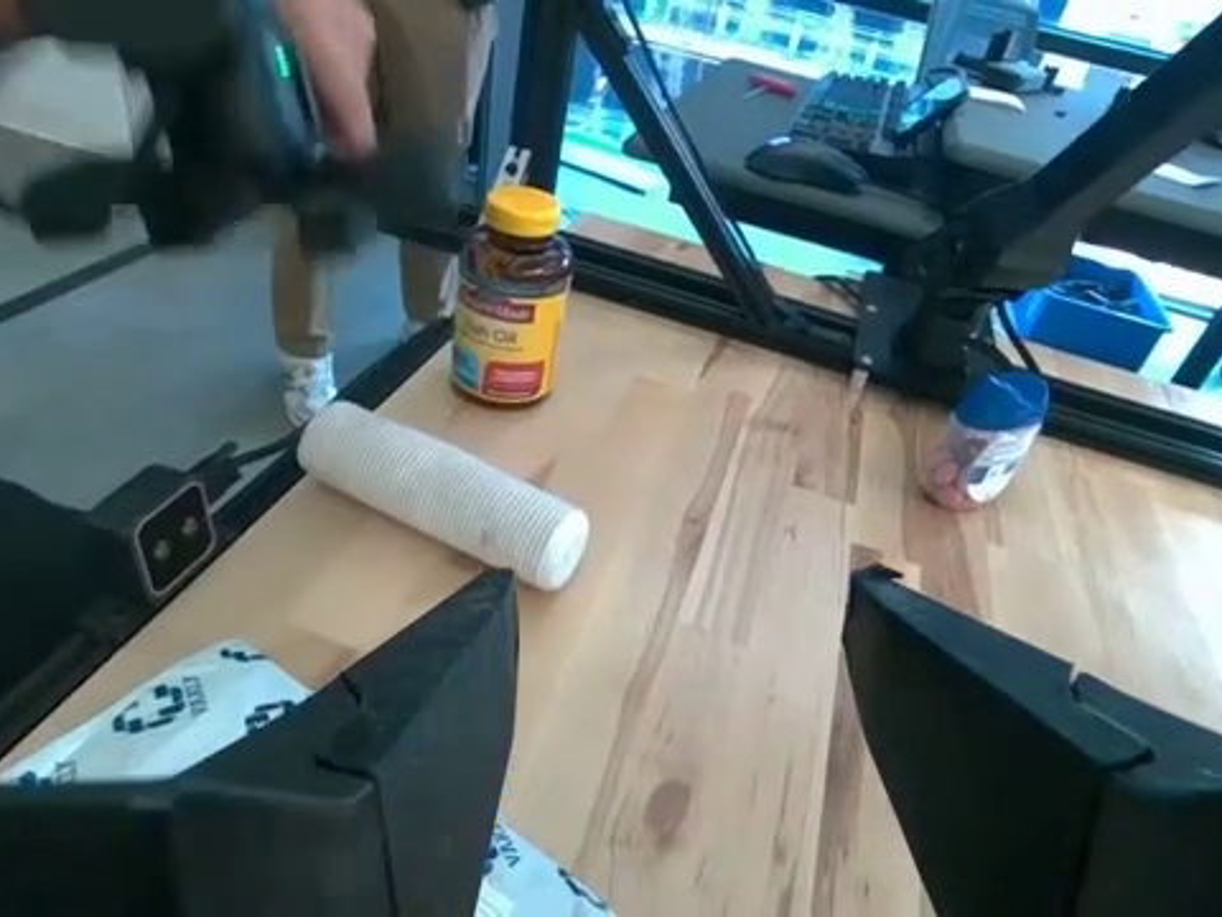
Please give distance of the white roll at (411,475) from the yellow lid at (525,207). Report lengths in cm.
It's about 18.7cm.
teleop here, will the white roll at (411,475) fit between the pads at 10cm open?
yep
What is the length of the white roll at (411,475) at its widest or tallest, whichever is longer (cm)?
16.6cm.
Which is farther away in this picture, the yellow lid at (525,207) or the white roll at (411,475)?
Farther: the yellow lid
